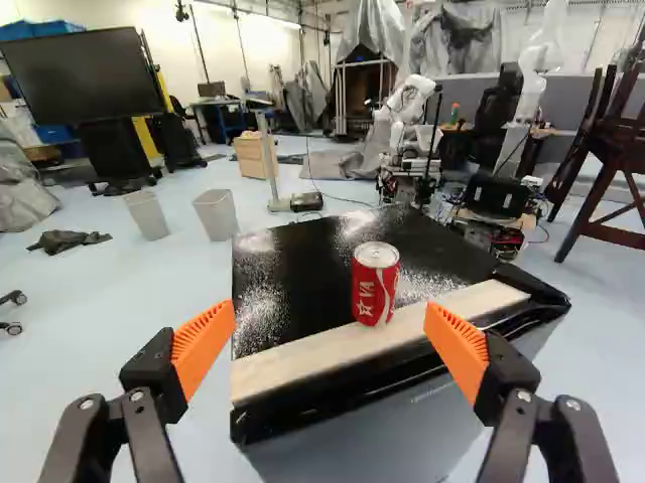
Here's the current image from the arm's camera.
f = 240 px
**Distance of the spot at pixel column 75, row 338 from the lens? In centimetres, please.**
Estimated at 128.8 centimetres.

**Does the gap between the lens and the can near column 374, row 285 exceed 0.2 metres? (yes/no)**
yes

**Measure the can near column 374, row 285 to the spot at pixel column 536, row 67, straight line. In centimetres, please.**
168.0 centimetres

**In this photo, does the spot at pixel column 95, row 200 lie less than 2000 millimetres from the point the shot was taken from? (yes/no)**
no

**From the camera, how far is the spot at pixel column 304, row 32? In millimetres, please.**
Estimated at 7162 millimetres.

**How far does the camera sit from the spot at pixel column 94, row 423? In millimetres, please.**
Its depth is about 91 millimetres.

